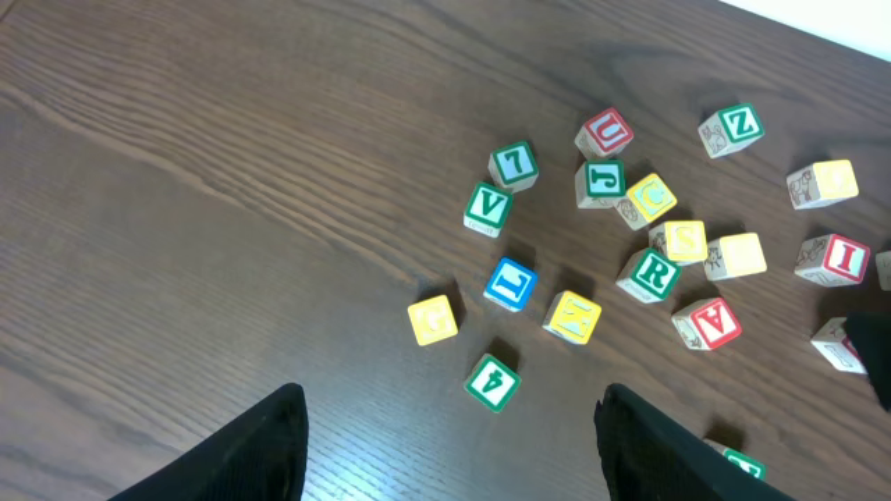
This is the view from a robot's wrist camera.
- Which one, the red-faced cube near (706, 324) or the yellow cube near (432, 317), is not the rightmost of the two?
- The yellow cube.
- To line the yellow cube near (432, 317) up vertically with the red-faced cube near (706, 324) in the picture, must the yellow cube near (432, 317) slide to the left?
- No.
